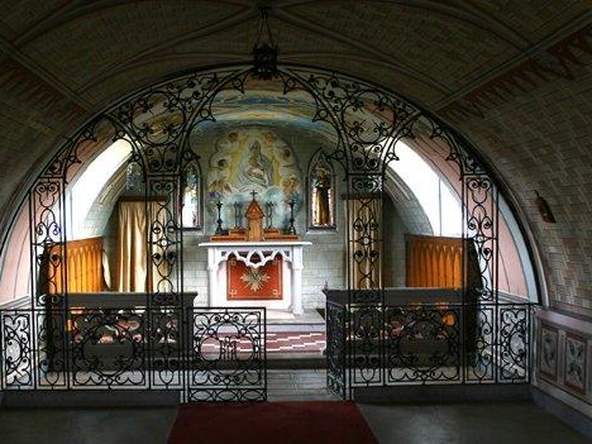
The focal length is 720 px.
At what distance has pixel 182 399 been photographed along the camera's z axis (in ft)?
26.3

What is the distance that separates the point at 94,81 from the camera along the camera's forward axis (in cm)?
642

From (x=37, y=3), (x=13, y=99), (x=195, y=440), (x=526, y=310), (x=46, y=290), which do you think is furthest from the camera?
(x=46, y=290)

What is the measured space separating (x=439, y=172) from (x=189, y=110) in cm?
382

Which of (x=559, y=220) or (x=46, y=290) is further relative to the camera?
(x=46, y=290)

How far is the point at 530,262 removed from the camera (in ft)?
25.3

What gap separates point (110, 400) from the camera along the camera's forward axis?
7691mm

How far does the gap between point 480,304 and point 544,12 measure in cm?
417

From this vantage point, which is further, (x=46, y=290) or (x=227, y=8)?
(x=46, y=290)

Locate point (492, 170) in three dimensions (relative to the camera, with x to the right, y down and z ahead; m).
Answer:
(2.07, -0.55, 7.72)

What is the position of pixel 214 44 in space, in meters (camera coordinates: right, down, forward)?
(-0.75, -1.63, 6.62)

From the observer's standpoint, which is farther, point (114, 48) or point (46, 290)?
point (46, 290)

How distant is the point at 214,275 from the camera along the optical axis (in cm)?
1355

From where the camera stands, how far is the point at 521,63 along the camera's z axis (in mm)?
5119

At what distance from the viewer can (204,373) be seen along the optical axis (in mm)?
8721

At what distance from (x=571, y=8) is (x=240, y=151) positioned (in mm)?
11062

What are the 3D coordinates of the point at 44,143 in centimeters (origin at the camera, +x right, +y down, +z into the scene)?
(-247, -77, 702)

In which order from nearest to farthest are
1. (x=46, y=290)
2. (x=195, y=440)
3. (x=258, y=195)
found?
(x=195, y=440), (x=46, y=290), (x=258, y=195)

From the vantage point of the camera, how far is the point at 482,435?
6.69 meters

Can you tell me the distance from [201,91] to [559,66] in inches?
220

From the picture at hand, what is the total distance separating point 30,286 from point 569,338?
19.0 ft

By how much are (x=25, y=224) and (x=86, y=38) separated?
3239 mm

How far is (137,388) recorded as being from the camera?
7.81 metres
